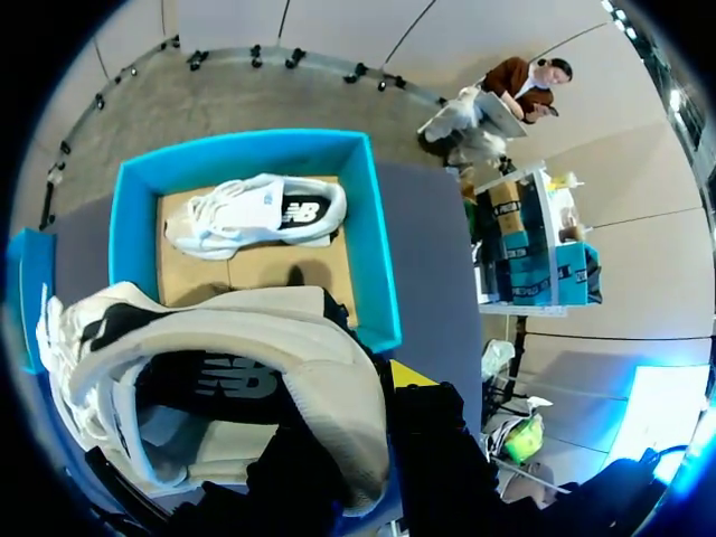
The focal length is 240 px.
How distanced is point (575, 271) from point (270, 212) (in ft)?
3.81

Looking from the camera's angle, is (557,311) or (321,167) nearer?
(321,167)

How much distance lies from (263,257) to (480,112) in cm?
137.8

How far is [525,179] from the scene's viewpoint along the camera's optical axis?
107.1cm

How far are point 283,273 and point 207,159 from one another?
0.730 ft

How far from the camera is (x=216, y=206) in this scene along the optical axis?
0.807 ft

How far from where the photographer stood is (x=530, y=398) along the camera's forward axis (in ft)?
3.33

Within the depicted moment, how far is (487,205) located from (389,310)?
4.034 ft

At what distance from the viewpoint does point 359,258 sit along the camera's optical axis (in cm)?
36.8

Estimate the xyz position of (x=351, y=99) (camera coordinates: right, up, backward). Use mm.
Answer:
(-155, 1227, -1302)

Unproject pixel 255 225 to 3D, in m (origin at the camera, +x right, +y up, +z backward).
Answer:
(-0.141, 0.059, -0.252)

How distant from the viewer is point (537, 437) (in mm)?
1017

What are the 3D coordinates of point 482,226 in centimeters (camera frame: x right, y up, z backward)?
(66.0, 29.6, -130.6)

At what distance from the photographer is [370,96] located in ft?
4.47

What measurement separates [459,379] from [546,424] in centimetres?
149.9

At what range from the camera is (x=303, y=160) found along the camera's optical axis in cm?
33.0

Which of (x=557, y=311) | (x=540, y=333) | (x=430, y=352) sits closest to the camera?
(x=430, y=352)

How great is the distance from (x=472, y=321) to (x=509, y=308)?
33.26 inches

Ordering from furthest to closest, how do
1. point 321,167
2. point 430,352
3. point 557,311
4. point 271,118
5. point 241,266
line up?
point 271,118
point 557,311
point 430,352
point 321,167
point 241,266

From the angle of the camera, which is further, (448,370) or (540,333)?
(540,333)

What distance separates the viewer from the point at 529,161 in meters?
1.62

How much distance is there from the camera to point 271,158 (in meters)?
0.30
